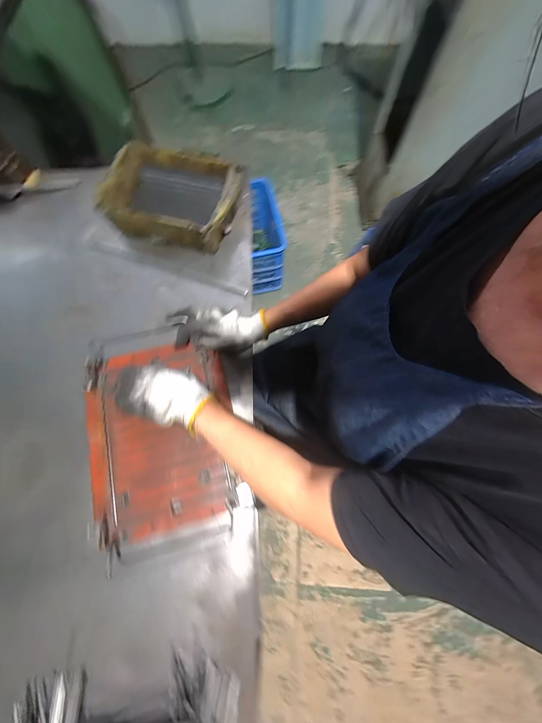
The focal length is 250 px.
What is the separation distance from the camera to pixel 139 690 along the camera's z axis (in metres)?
0.34

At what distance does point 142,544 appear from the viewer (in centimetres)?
38.0

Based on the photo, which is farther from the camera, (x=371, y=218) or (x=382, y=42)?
(x=382, y=42)

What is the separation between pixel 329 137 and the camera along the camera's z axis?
4.651 feet

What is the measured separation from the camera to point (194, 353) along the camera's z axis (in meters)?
0.45

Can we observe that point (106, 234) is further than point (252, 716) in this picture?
No

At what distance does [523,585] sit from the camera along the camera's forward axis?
0.13 meters

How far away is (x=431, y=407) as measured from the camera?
18.0 cm

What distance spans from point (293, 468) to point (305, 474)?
1.5cm

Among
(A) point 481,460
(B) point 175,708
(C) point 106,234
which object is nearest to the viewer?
(A) point 481,460

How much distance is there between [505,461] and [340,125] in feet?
6.13

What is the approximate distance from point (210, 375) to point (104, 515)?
0.865ft

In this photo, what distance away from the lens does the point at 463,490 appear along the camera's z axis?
0.16 m

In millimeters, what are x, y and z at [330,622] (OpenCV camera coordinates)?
(227, 999, 940)

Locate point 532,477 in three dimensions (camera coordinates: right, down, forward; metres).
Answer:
(0.144, 0.064, 0.135)

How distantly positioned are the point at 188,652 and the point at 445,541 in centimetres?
42.6

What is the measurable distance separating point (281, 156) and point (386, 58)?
1.964 ft

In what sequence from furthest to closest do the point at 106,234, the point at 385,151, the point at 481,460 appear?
the point at 385,151 > the point at 106,234 > the point at 481,460

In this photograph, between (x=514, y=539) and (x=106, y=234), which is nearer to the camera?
(x=514, y=539)

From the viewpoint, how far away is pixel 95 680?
34.0 cm

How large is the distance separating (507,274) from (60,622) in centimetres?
66.8

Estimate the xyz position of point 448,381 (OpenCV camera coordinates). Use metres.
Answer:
(0.129, 0.014, 0.178)

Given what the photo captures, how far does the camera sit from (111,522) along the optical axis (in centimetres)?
37.2
